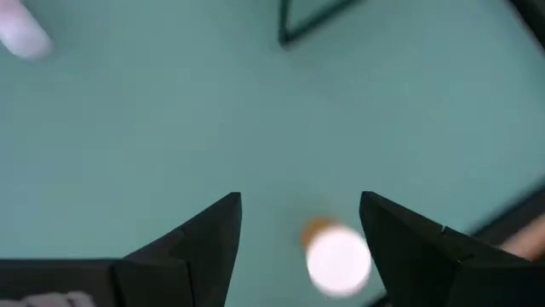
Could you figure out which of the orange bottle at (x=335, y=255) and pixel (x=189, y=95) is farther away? Pixel (x=189, y=95)
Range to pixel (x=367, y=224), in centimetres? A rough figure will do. 10 cm
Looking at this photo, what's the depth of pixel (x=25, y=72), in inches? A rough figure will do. 10 in
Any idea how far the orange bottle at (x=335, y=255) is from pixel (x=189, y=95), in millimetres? 188 mm
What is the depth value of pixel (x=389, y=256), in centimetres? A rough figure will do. 8 cm
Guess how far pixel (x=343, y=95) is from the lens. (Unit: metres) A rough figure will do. 0.26 m
